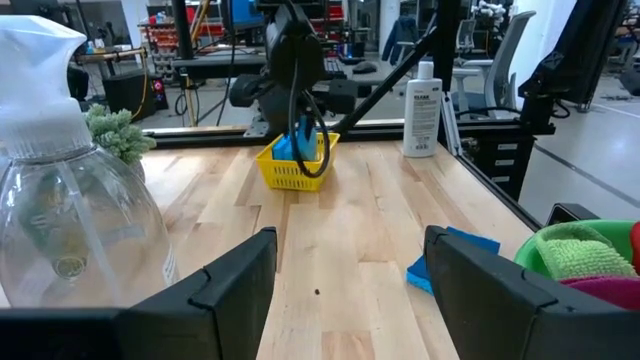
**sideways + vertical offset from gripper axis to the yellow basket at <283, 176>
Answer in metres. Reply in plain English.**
To center the yellow basket at <283, 176> on the tool axis, the gripper moves 0.077m left and 0.118m down.

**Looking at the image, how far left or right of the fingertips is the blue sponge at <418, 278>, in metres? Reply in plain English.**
Laterally, the blue sponge at <418, 278> lies away from the gripper tips by 0.089m right.

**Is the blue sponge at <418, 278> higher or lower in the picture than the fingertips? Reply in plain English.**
The blue sponge at <418, 278> is lower in the picture.

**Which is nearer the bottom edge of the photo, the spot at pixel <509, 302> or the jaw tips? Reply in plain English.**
The spot at pixel <509, 302> is nearer the bottom of the photo than the jaw tips.

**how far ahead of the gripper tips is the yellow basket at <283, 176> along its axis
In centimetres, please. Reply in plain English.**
The forward offset of the yellow basket at <283, 176> from the gripper's fingertips along the approach axis is 41.1cm.

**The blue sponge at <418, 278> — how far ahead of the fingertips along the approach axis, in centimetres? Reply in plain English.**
Projected onto the approach axis, the distance from the fingertips to the blue sponge at <418, 278> comes to 18.6cm.

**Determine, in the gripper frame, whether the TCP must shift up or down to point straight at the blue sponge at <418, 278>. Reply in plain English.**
To aim directly at the blue sponge at <418, 278>, the end effector must shift, in its own frame, down.

